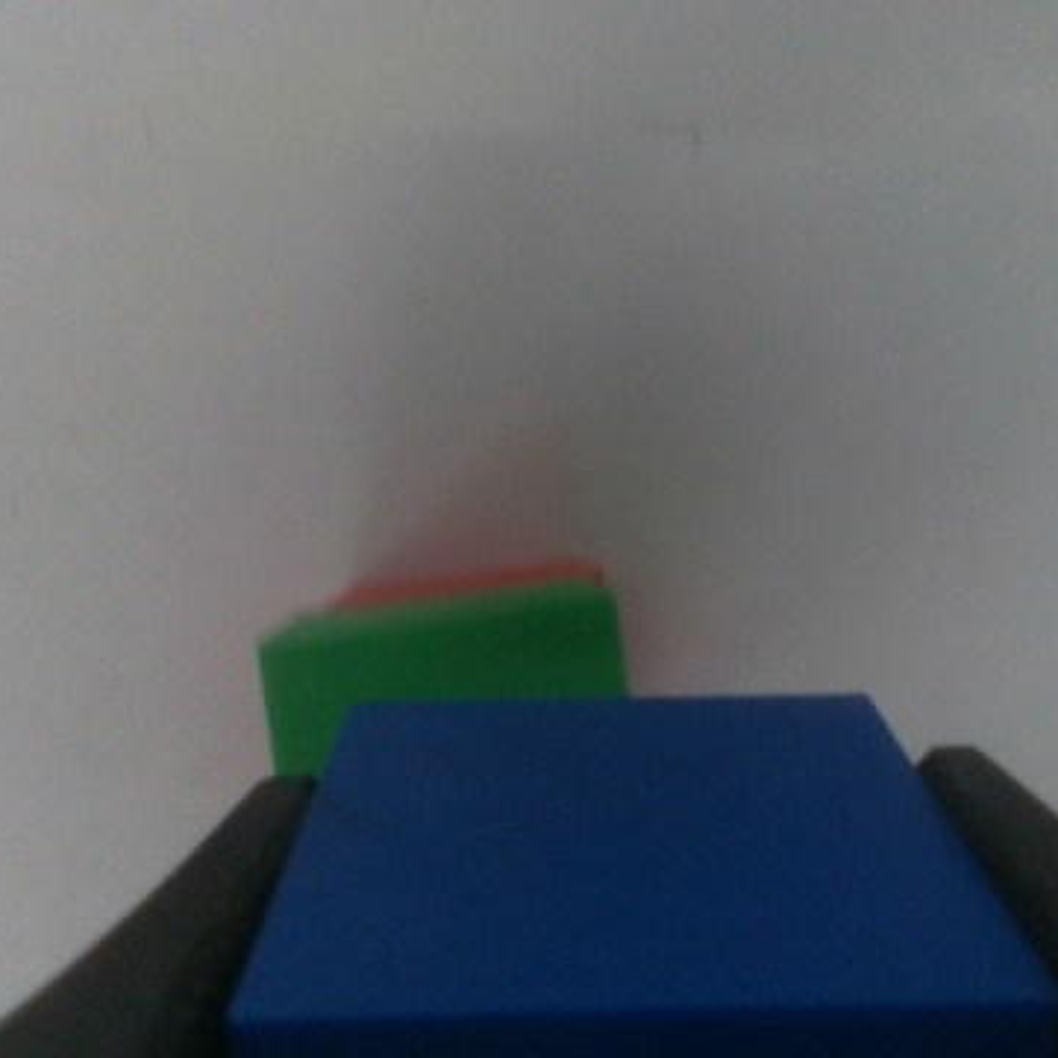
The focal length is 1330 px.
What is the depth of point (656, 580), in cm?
28.3
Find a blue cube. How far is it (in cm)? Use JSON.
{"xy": [668, 877], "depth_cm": 10.8}
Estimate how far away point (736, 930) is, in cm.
10.1
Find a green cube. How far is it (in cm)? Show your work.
Location: (518, 642)
Endpoints: (265, 702), (622, 646)
Apparent span = sqrt((622 - 265)**2 + (702 - 646)**2) = 361 px
Actual span ~ 5.3 cm
Distance from the camera = focal length * actual span / apparent span = 1330 * 5.3 / 361 = 19.5 cm
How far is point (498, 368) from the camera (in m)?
0.280
